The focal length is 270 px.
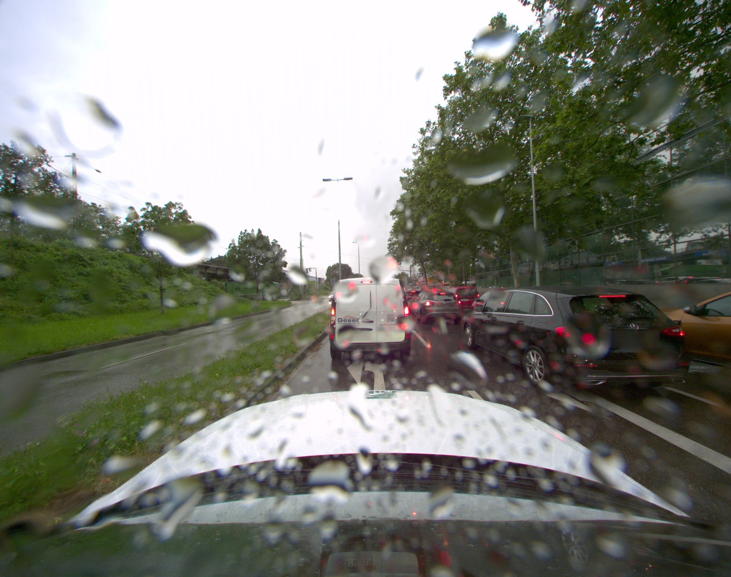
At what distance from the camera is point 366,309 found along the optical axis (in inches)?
221

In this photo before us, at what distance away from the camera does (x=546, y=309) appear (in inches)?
160

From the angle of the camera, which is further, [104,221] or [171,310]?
[104,221]

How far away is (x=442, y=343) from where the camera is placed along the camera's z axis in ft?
37.1

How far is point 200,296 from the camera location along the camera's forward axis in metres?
28.9

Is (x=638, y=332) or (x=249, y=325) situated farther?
(x=249, y=325)

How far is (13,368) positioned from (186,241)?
36.4 ft

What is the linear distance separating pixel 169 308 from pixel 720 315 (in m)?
26.8

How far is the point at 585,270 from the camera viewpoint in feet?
79.1

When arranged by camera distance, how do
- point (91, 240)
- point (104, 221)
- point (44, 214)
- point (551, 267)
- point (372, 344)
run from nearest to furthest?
point (372, 344)
point (44, 214)
point (551, 267)
point (91, 240)
point (104, 221)

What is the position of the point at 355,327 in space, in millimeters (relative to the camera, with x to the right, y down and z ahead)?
(-311, 810, 5562)

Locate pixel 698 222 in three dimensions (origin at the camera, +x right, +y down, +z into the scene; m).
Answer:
(28.34, -5.52, 23.65)

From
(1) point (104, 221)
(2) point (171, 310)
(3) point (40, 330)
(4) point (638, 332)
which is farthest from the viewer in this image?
(1) point (104, 221)

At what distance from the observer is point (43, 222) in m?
52.8

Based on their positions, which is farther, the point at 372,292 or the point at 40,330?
the point at 40,330

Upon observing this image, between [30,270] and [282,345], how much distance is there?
74.7 ft

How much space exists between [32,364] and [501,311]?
12.2m

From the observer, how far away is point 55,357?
822cm

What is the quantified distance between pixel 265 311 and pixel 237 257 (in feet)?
34.1

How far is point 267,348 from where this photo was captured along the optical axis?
614cm

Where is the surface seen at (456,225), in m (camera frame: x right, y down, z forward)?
(5.47, -3.86, 17.37)

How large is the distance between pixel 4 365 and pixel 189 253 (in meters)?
11.5

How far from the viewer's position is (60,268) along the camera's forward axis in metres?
19.4
